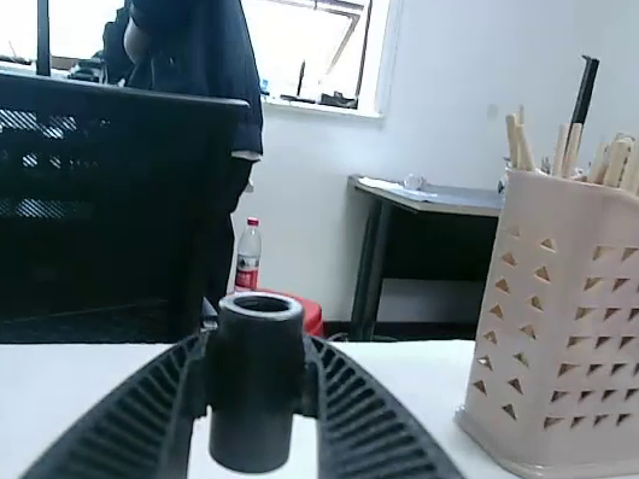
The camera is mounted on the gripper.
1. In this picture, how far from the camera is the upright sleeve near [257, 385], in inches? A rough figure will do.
The depth is 5 in.
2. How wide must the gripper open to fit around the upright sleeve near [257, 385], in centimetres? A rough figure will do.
About 2 cm.
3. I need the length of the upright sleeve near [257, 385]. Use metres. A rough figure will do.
Best guess, 0.04 m.
